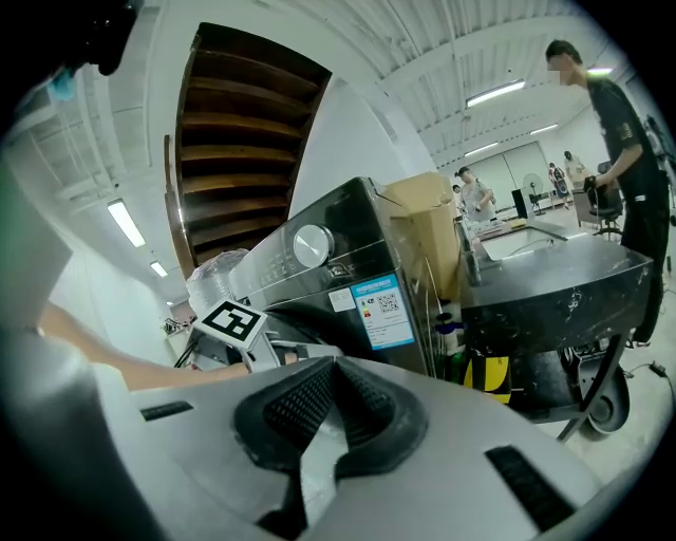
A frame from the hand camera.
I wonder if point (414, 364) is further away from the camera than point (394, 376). yes
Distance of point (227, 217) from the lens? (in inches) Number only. 56.1
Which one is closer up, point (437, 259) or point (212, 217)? point (437, 259)
